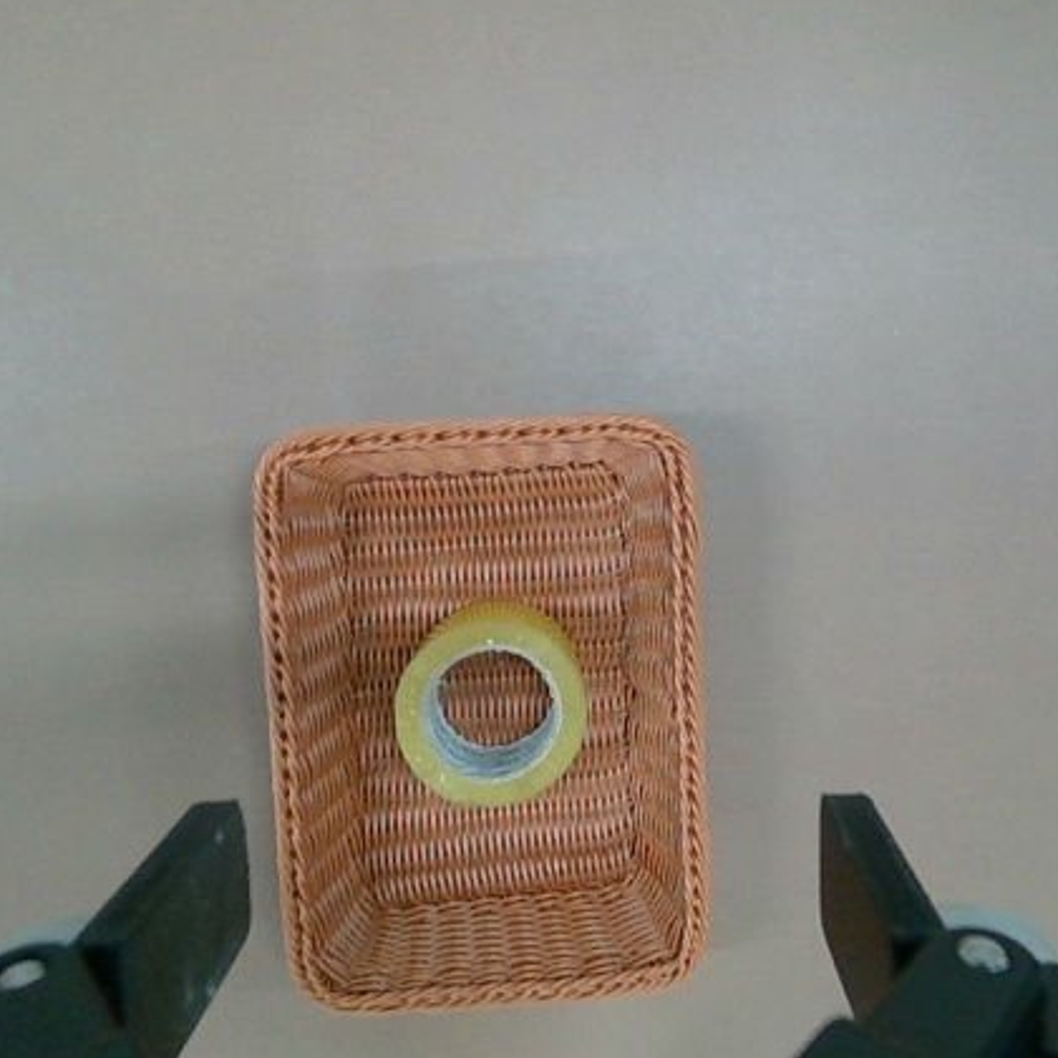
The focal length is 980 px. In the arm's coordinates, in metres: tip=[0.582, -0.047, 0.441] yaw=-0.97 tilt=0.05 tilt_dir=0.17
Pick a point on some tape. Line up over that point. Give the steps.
Tape: pixel (472, 772)
Spot straight below the gripper: (559, 507)
Error right in the picture: about -0.055 m
Error up in the picture: about -0.153 m
Picture right, in the arm's axes = (cos(yaw), sin(yaw)) = (cos(-0.97), sin(-0.97)) = (0.565, -0.825)
Picture up, in the arm's axes = (-sin(yaw), cos(yaw)) = (0.825, 0.565)
Move = error right * picture right + error up * picture up = -0.055 * (0.565, -0.825) + (-0.153) * (0.825, 0.565) = (-0.157, -0.041) m
Goal = tip + move = (0.582, -0.047) + (-0.157, -0.041) = (0.425, -0.088) m
Distance to move = sqrt((-0.157)^2 + (-0.041)^2) = 0.162 m
Lined up before the move (within 0.02 m)? 0.162 >= 0.02, so no
